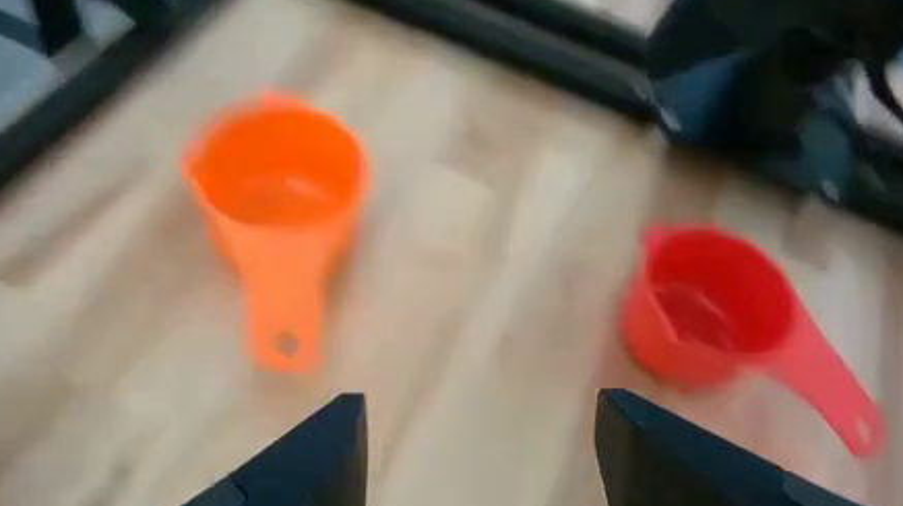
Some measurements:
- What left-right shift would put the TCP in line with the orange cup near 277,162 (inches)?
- Roughly 3.5 inches left.
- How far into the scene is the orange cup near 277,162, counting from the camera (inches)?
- Approximately 14.4 inches.
